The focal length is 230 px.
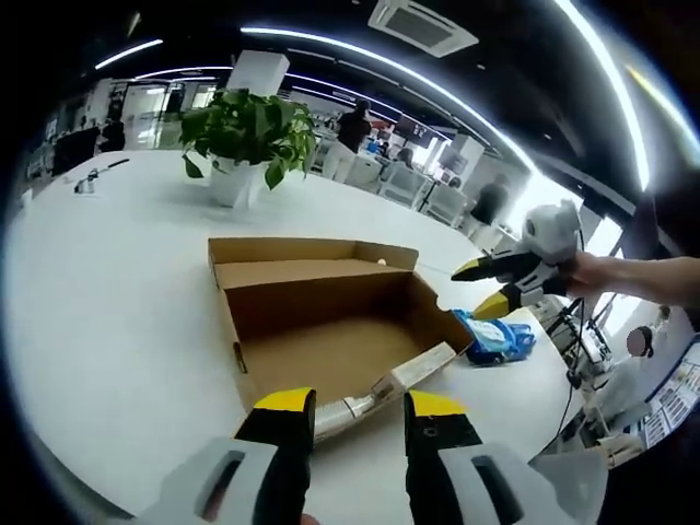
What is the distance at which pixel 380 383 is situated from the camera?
0.239 metres

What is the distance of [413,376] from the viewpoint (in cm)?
23.4

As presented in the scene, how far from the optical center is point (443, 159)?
295.3 cm

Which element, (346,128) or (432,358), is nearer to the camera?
(432,358)

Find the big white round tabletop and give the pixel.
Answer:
(98, 284)

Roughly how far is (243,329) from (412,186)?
2810mm

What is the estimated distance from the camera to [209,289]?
0.286m

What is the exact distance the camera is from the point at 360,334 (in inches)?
13.29

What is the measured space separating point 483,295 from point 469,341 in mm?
449

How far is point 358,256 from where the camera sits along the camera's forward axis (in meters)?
0.473

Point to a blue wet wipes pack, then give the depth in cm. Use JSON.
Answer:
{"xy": [492, 338], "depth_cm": 39.7}

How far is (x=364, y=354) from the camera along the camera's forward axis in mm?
310

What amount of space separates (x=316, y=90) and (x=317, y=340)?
22.018 feet

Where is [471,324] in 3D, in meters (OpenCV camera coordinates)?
(0.224, 0.080, 0.422)

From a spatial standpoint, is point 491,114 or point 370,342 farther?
point 491,114

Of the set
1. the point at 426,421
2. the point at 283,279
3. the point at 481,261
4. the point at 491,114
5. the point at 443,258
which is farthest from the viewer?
the point at 491,114

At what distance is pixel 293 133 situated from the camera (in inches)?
17.99

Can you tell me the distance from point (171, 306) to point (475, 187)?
590.0 cm

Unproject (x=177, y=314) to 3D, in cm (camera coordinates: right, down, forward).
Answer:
(-23.9, 3.9, 23.0)
